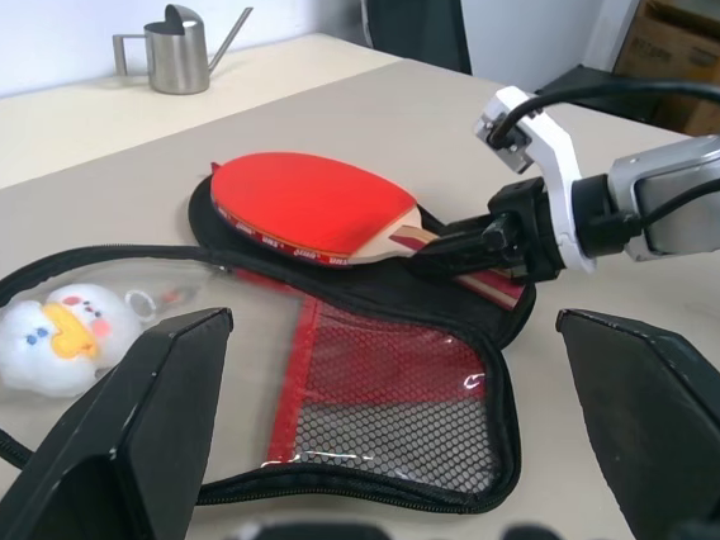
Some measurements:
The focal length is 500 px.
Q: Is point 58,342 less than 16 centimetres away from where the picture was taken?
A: nope
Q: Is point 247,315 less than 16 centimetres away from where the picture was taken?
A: nope
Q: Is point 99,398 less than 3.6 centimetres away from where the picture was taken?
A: nope
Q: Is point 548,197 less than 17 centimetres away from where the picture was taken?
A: nope
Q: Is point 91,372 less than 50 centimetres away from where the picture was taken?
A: yep
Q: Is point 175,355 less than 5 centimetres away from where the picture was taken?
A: nope
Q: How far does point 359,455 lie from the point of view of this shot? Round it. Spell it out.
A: twenty-four centimetres
